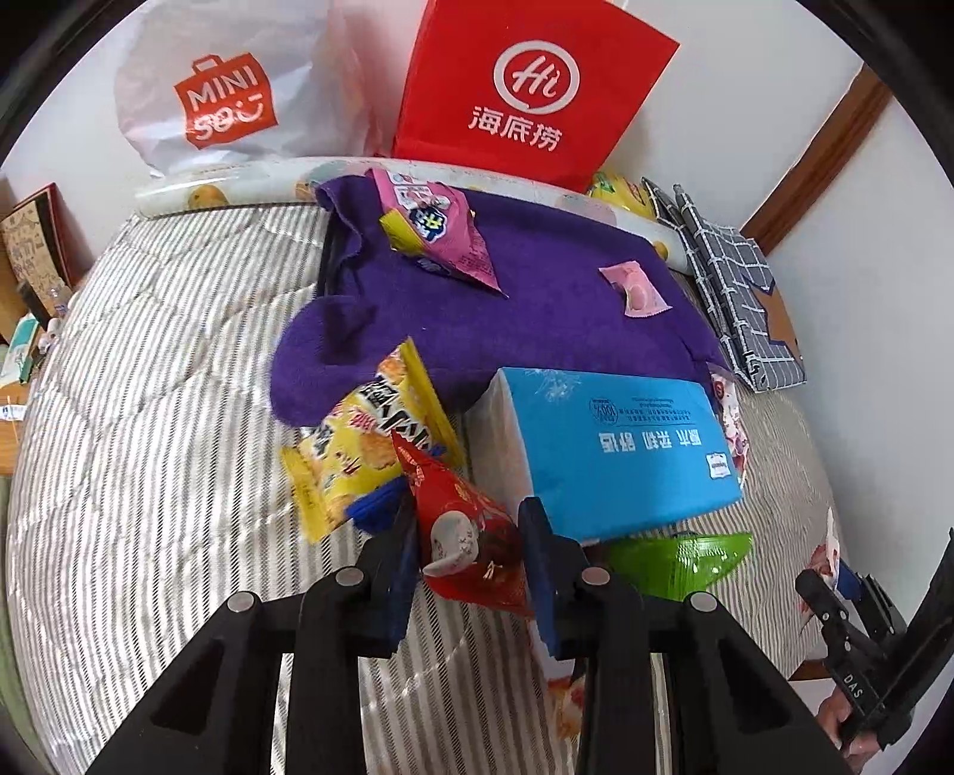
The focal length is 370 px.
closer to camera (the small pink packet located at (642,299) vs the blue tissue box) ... the blue tissue box
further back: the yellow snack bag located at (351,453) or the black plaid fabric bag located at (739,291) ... the black plaid fabric bag
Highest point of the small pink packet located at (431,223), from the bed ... 6.6 centimeters
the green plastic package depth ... 14.5 centimeters
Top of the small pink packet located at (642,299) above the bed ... 3.5 centimeters
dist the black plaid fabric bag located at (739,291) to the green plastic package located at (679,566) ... 46.1 centimeters
